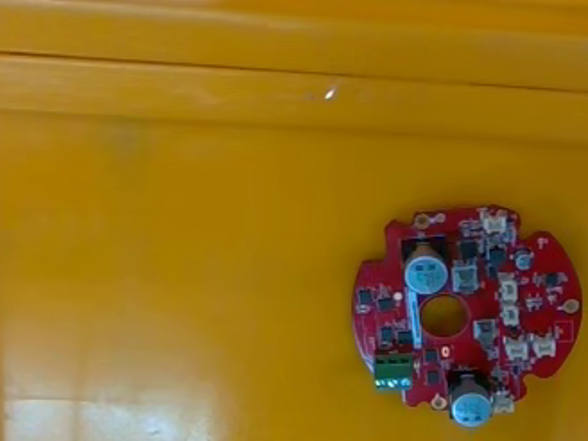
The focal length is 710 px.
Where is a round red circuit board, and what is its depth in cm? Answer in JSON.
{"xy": [510, 307], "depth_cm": 27.3}
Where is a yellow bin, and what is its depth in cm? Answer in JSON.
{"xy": [165, 17], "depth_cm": 18.5}
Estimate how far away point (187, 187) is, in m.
0.268
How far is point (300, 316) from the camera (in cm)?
28.9
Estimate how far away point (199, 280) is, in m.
0.281
